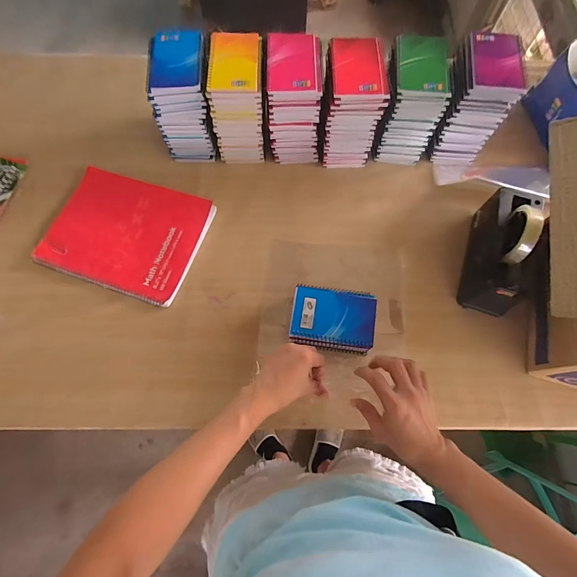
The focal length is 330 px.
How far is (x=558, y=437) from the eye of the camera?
1255 millimetres

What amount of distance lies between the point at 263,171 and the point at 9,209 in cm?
52.3

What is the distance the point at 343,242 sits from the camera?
2.082 feet

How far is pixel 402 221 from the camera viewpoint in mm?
634

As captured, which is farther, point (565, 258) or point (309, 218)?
point (309, 218)

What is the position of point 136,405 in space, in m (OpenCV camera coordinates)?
(-0.257, 0.198, 0.554)

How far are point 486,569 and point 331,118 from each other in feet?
2.015

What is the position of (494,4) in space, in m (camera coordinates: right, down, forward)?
(1.062, -1.464, 1.690)

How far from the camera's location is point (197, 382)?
0.551 meters

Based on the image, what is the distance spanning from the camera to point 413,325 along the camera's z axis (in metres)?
0.577

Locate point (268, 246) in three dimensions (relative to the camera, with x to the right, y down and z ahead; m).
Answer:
(-0.037, -0.080, 0.619)

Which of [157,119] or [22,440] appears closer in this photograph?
[157,119]

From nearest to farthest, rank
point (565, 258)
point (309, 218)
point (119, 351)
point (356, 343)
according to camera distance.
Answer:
point (565, 258) → point (356, 343) → point (119, 351) → point (309, 218)

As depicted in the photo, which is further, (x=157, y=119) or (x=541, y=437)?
(x=541, y=437)

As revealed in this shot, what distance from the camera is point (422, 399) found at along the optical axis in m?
0.402

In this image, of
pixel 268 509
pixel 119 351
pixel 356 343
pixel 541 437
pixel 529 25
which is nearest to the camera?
pixel 268 509

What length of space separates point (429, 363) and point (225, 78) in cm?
58.9

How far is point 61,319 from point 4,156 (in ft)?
1.366

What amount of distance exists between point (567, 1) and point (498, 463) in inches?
69.43

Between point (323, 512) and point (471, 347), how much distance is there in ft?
1.244

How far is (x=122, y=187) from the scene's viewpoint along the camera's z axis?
649 mm

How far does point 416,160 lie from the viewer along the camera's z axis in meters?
0.686

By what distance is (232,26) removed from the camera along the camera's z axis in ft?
6.760
